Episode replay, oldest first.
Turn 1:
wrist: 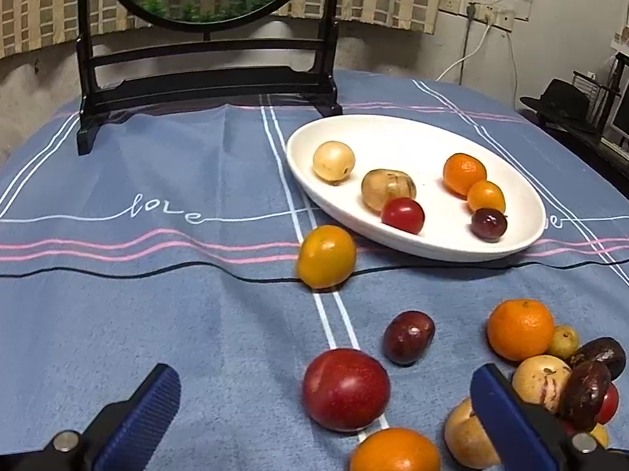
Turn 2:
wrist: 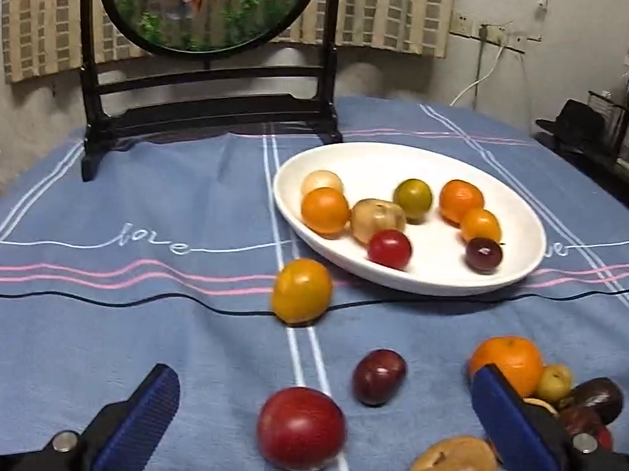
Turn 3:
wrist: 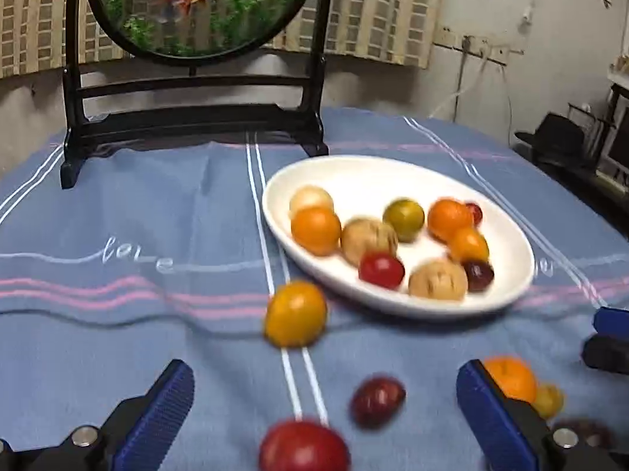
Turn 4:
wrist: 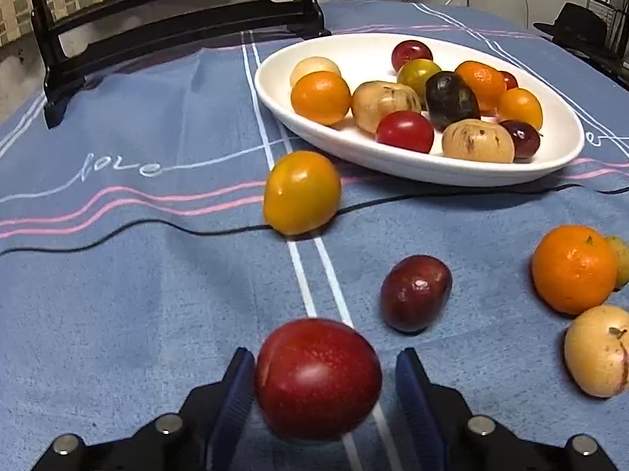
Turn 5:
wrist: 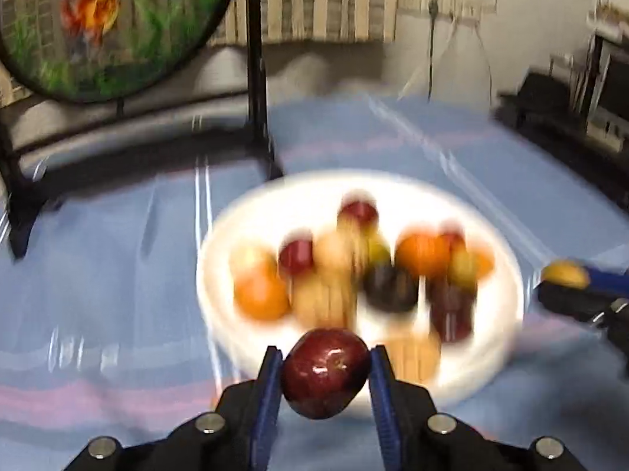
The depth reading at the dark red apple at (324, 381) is 10.5 cm.
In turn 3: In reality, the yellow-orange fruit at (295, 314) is 3.8 cm wide.
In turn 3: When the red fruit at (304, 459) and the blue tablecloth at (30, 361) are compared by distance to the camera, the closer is the red fruit.
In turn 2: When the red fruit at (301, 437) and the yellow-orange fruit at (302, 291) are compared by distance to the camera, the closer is the red fruit.
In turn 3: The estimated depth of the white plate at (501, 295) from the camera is 24.4 cm.
